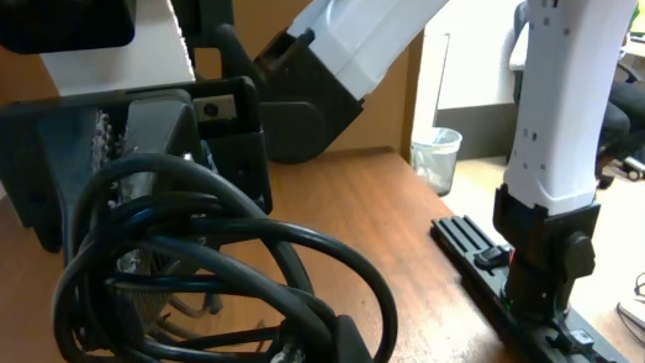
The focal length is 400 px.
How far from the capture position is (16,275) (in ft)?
1.816

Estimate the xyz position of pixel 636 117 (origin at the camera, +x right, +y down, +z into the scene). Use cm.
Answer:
(172.5, -34.8, 216.9)

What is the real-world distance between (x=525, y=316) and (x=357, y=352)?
0.420 metres

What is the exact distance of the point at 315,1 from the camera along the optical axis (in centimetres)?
24.6

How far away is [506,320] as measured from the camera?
0.428m

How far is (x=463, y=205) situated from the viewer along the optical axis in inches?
88.48

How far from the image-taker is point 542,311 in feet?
1.343

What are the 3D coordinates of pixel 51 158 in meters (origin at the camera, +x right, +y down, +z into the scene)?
(-0.079, -0.007, 0.117)

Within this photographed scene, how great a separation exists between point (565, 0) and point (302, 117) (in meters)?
0.207

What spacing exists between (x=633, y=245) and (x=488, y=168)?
37.67 inches

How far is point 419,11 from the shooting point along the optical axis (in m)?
0.240

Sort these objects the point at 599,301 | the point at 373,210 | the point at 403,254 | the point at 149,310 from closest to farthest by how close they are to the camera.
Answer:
the point at 149,310 < the point at 403,254 < the point at 373,210 < the point at 599,301

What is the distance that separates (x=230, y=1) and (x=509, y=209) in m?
0.309

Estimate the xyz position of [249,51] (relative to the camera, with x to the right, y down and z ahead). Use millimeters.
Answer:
(-142, -253, 790)

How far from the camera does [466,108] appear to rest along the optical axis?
2.590 metres

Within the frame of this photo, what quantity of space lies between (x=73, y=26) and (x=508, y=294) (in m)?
0.449

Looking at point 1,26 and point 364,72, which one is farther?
point 364,72

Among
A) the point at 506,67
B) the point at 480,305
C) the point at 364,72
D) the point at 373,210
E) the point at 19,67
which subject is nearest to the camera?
the point at 364,72

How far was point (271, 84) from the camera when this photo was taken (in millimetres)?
226

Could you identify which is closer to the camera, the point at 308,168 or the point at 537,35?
the point at 537,35

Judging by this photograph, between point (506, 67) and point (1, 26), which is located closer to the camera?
point (1, 26)

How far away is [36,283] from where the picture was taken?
1.766ft
